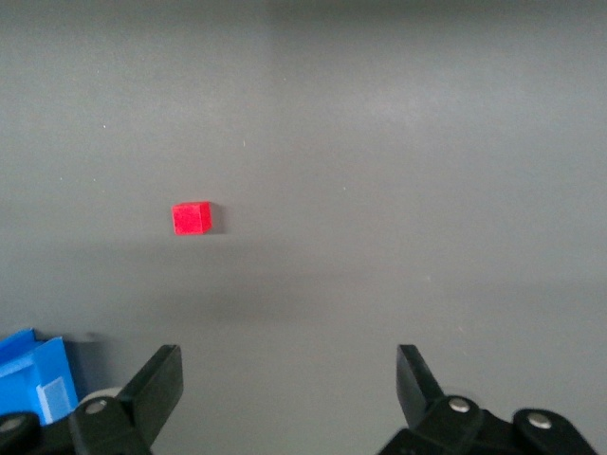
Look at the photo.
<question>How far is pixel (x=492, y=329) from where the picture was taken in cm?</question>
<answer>~49 cm</answer>
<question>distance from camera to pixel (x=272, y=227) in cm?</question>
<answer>~47 cm</answer>
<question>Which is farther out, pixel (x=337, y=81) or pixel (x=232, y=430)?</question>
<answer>Pixel (x=232, y=430)</answer>
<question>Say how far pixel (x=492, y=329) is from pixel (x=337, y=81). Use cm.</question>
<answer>~38 cm</answer>
